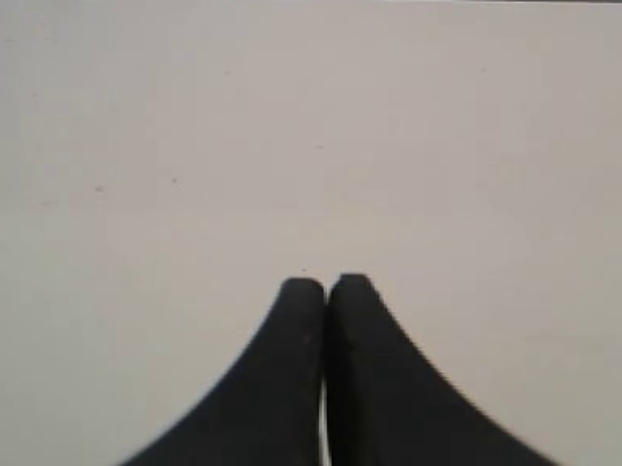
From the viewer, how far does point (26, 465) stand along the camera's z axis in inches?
12.41

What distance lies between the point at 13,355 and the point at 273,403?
0.31 metres

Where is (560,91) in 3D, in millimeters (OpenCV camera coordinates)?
(174, -99, 535)

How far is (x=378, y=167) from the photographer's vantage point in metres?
0.47

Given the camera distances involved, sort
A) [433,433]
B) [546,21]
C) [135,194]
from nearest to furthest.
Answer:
[433,433] < [135,194] < [546,21]

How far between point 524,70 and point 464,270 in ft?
0.75

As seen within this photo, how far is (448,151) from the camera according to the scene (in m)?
0.48

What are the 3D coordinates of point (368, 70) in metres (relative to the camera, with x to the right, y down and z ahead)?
(0.043, -0.119, 0.564)

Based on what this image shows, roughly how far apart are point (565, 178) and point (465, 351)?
0.504 ft

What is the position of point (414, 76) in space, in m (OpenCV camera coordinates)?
(0.075, -0.113, 0.554)

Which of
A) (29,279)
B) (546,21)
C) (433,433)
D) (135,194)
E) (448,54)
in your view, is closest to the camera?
(433,433)

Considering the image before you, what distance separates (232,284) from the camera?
1.281 ft

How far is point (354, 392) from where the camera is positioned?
85 mm

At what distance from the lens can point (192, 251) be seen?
410mm

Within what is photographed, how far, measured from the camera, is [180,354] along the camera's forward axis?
35.6cm

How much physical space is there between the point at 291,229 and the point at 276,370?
1.096 ft

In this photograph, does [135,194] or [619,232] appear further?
[135,194]

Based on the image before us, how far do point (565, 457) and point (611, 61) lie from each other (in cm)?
35.5

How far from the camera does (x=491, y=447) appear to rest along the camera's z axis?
0.237ft

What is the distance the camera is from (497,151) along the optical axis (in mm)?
478

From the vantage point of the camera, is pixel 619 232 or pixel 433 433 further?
pixel 619 232
